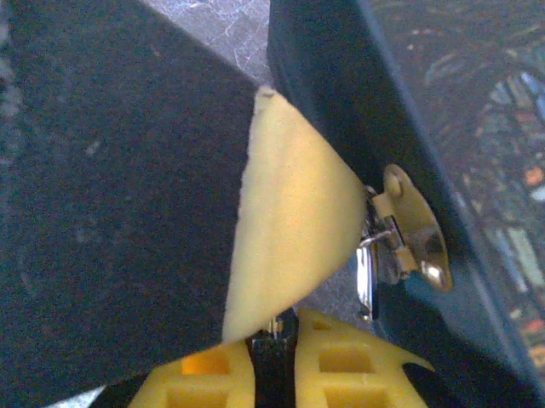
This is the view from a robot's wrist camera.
**Question:** How would you describe where the silvery shackle bar at [366, 285] is, relative to the fingers, on all three gripper axes, in millimeters?
**Answer:** I'd say 22 mm to the right, 19 mm up and 5 mm back.

**Question:** What planar move lines the claw up with the clasp at [413, 242], no forward motion, in millimeters?
**Answer:** 25 mm to the right and 39 mm up, then it's aligned.

**Question:** how far is the tin at [477, 127] away from the gripper tips
(Unit: millimeters)
**Answer:** It's 71 mm.

**Question:** Fingertips to the padlock at [274, 344], what's the distance, in millimeters?
**Answer:** Roughly 21 mm.

